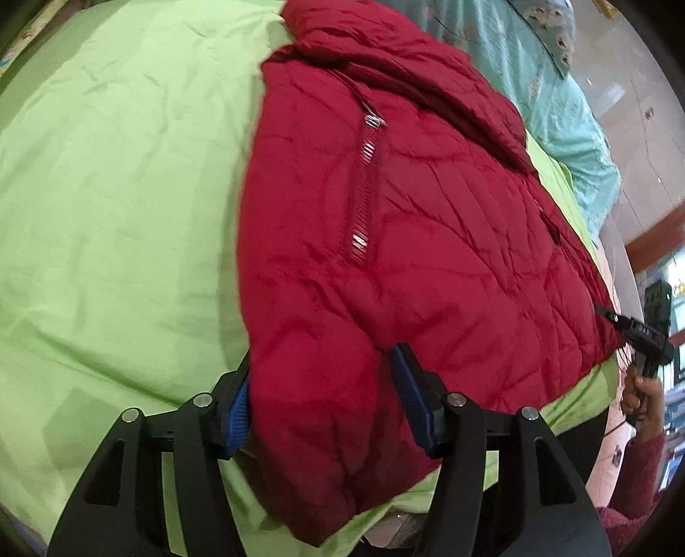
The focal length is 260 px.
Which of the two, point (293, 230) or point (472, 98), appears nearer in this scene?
point (293, 230)

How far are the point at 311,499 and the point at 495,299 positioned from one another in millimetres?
166

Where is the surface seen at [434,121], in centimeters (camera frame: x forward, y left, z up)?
(22.5, -10.9, 16.7)

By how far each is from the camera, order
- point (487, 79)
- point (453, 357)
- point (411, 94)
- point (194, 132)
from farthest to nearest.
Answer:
1. point (487, 79)
2. point (411, 94)
3. point (194, 132)
4. point (453, 357)

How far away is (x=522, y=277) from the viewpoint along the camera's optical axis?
205 mm

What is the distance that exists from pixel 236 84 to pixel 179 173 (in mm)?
124

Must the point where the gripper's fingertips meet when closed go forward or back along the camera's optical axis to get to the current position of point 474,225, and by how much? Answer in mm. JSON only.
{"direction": "forward", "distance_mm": 54}

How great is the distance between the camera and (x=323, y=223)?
129mm

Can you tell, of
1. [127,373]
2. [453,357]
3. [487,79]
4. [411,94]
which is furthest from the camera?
[487,79]

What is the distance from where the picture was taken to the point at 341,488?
8.4 cm

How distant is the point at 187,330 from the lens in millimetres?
107

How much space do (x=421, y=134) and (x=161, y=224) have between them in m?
0.22

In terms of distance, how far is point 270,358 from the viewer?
96mm

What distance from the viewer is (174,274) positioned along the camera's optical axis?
0.11 metres

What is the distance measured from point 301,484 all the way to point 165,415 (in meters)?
0.06

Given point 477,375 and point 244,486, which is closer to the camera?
point 244,486

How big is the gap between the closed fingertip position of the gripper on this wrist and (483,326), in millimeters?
94

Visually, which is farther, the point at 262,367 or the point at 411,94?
the point at 411,94

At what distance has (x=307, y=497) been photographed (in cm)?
7.8

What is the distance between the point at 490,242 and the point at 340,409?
0.18 m

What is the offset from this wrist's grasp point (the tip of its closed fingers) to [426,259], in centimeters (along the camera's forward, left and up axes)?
(1.6, -5.6, 4.7)

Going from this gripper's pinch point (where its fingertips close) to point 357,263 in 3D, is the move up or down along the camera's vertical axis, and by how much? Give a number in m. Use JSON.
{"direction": "up", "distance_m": 0.043}

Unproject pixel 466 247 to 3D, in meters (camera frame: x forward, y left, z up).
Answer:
(0.169, -0.096, 0.023)

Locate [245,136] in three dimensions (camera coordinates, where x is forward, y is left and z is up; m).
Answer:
(0.163, 0.061, 0.104)

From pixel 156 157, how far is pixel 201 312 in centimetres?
11.0

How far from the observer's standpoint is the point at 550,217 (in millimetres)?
291

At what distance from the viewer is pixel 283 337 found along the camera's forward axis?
100 mm
